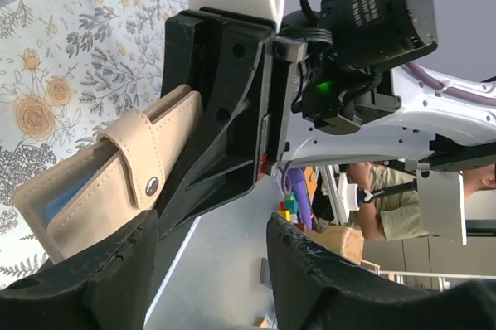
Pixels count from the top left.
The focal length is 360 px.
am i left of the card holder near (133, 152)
No
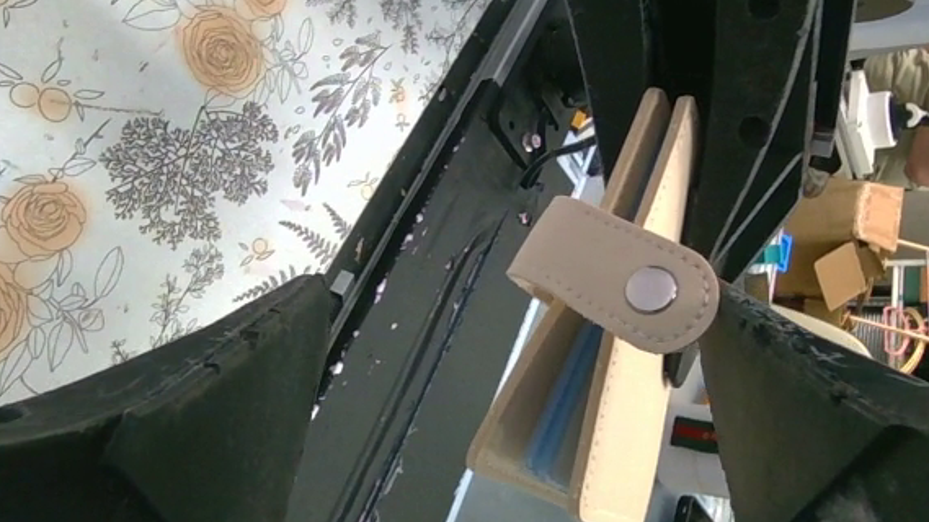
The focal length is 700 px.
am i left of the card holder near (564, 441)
Yes
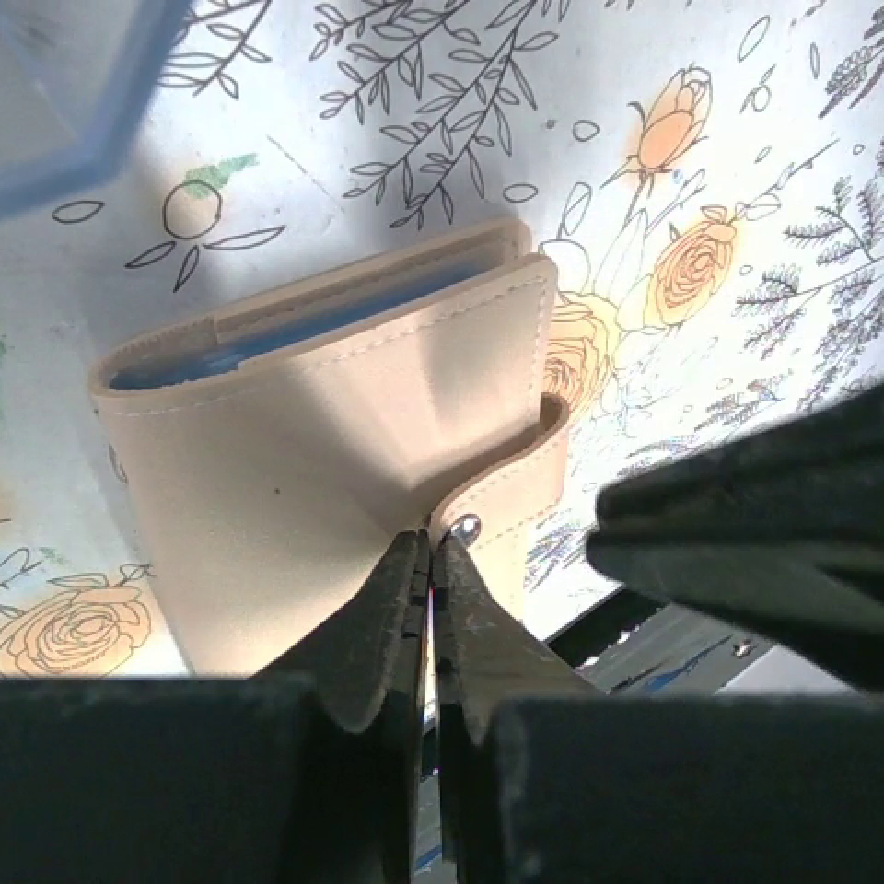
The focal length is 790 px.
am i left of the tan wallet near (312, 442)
No
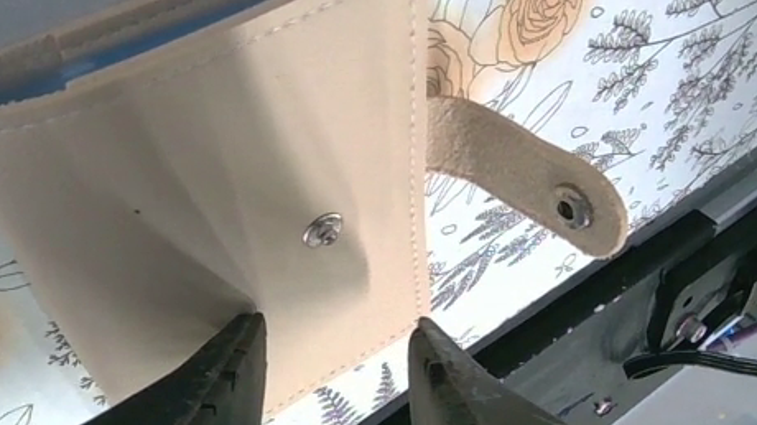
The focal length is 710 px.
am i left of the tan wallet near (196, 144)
No
